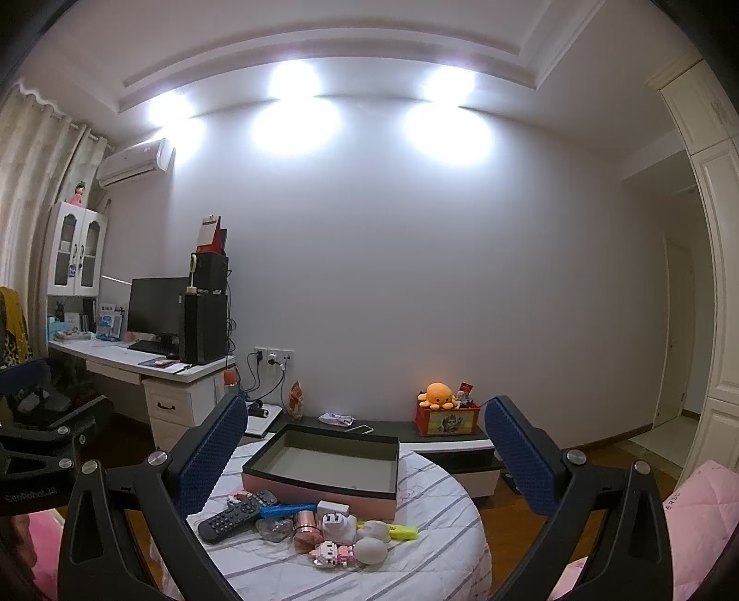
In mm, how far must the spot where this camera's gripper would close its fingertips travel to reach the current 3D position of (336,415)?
1550

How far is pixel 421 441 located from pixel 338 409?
52.6 cm

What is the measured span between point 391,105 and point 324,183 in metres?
0.793

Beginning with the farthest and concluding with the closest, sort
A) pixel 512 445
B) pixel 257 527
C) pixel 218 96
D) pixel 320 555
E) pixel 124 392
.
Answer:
1. pixel 124 392
2. pixel 218 96
3. pixel 257 527
4. pixel 320 555
5. pixel 512 445

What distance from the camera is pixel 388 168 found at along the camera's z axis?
1.586 m

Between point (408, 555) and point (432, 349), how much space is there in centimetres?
135.1

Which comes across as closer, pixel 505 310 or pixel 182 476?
pixel 182 476

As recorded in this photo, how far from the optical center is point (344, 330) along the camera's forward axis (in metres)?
1.596

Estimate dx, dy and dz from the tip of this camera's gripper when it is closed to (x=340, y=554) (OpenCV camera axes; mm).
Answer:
(-33, 288, 158)

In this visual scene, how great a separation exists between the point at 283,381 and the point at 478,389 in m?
1.176

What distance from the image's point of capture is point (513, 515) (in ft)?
3.531

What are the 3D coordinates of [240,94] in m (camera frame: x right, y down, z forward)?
(-0.899, -1.615, 1.456)

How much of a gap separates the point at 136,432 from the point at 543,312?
3086 millimetres

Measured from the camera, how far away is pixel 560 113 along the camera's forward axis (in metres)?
1.345

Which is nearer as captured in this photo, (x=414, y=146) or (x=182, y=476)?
(x=182, y=476)

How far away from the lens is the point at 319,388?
1.600 metres

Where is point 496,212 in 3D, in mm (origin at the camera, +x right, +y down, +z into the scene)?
(846, -664, 1594)

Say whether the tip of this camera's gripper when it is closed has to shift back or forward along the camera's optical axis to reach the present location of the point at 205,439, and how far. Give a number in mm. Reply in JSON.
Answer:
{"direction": "back", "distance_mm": 50}

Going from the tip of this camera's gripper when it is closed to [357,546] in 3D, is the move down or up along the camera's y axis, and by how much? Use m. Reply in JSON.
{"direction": "down", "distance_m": 0.277}

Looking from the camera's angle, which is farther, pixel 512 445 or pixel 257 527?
pixel 257 527

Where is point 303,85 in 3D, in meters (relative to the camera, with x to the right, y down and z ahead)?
(-0.420, -1.601, 1.459)

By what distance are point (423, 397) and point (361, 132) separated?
167.5 centimetres

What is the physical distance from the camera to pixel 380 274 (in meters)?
1.593

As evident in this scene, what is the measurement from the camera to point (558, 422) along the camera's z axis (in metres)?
1.611

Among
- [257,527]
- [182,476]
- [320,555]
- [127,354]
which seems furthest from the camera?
[127,354]

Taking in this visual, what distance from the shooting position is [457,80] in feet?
4.346

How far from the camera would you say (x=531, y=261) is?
62.98 inches
